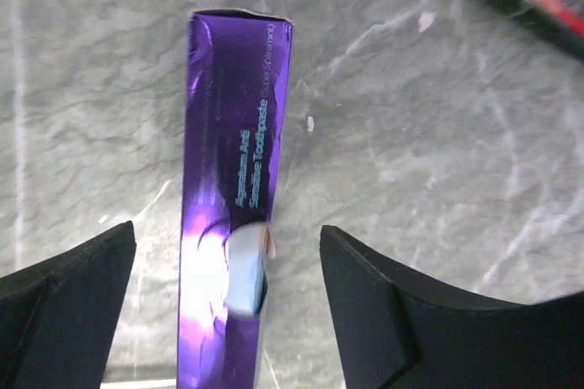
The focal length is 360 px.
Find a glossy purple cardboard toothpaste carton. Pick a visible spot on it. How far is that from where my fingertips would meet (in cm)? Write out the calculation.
Where the fingertips would meet: pixel (227, 232), depth ≈ 14.9 cm
Glossy purple cardboard toothpaste carton: pixel (239, 39), depth ≈ 13.6 cm
Ahead = object depth - fingertip depth = 13.6 - 14.9 = -1.3 cm
Right of the fingertips ≈ 0.5 cm
Down from the fingertips ≈ -7.4 cm
Distance = √(ahead² + right² + down²) = √((-1.3)² + 0.5² + (-7.4)²) = 7.5 cm
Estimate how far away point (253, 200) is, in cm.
15.3
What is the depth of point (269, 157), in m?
0.148
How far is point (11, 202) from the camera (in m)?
0.208
